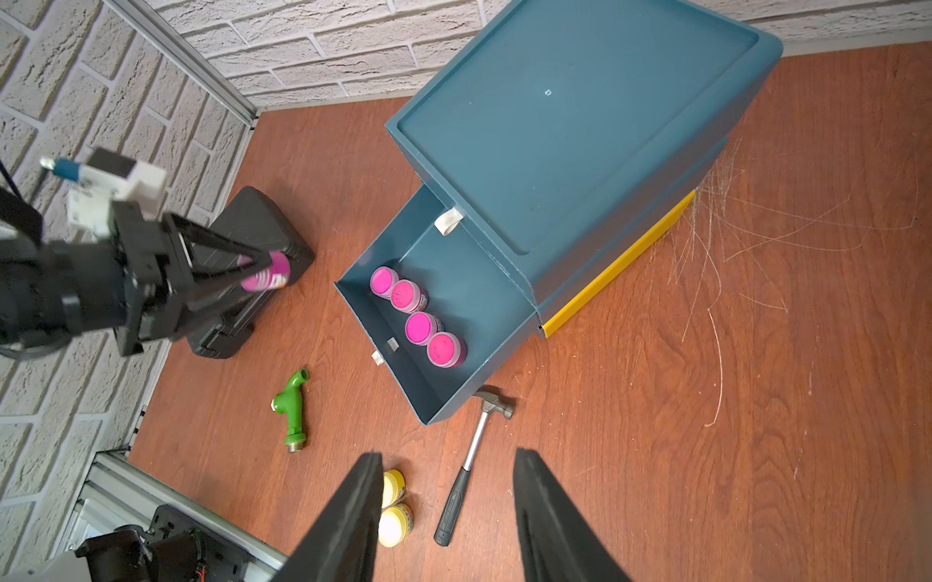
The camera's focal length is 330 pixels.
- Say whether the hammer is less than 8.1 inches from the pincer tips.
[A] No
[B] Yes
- [A]
